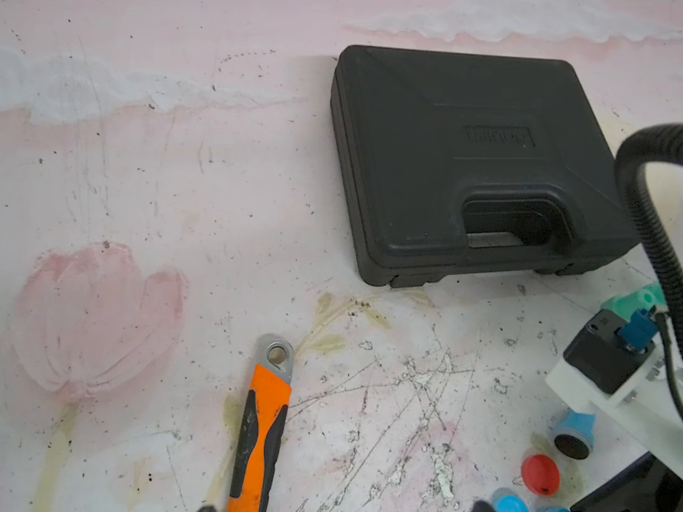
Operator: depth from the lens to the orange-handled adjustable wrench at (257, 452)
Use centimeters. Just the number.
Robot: 25.7
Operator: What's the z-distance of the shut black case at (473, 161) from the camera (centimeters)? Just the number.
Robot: 32.8
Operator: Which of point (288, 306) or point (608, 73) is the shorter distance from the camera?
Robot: point (288, 306)
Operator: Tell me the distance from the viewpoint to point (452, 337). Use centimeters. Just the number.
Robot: 33.4
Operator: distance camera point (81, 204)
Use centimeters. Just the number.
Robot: 32.2
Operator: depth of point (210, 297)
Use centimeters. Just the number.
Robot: 31.0
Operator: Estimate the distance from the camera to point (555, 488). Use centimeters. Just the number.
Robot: 29.2
